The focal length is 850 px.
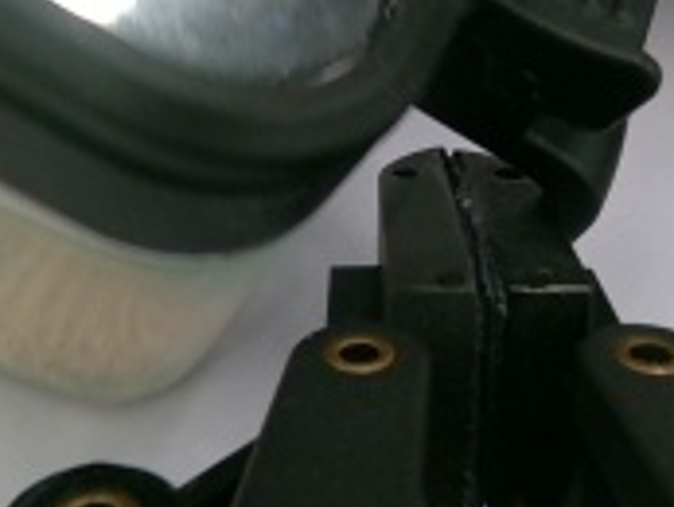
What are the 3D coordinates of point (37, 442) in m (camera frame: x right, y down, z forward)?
(-0.044, 0.028, 0.128)

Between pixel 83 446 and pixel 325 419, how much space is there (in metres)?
0.077

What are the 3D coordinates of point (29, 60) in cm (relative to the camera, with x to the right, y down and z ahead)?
(-2.1, -1.4, 5.9)

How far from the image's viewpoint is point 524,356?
80mm

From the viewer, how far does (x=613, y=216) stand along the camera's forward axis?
0.182 meters

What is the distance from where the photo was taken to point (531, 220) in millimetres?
93

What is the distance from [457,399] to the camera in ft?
0.261

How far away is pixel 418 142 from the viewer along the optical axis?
0.173 meters

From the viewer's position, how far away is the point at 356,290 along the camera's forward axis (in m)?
0.093

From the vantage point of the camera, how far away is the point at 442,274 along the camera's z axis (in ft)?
0.268

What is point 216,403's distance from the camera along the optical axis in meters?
0.139

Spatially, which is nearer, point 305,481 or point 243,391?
point 305,481

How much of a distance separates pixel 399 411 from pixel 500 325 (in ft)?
0.060

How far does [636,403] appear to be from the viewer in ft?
0.216

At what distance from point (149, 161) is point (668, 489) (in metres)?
0.043

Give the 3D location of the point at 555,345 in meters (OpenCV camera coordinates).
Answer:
(0.021, 0.009, 0.080)

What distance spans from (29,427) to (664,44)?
0.551 ft

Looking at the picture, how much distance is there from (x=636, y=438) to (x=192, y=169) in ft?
0.126
